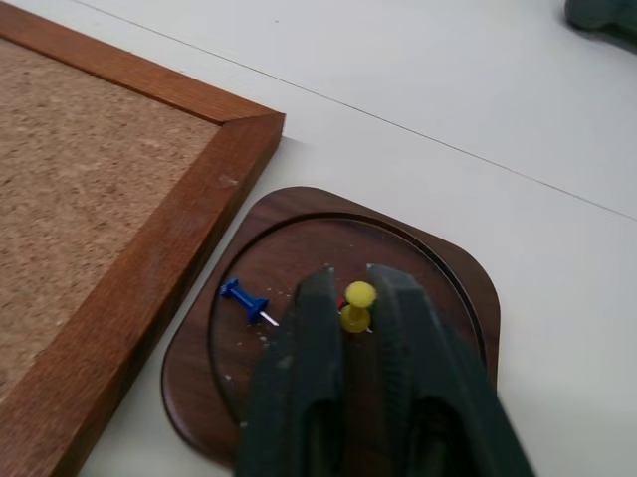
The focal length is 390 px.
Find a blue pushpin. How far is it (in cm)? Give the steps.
Pixel: (255, 305)
Endpoints: (229, 281), (269, 322)
Size in pixels = sqrt((269 - 229)**2 + (322 - 281)**2) = 57 px
True size ~ 1.7 cm
Depth = focal length * true size / size in pixels = 390 * 1.7 / 57 = 11.6 cm
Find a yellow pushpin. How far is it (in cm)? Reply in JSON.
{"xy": [359, 293], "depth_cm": 9.1}
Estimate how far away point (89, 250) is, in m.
0.110
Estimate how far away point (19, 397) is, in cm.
8.6
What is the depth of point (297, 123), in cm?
18.1
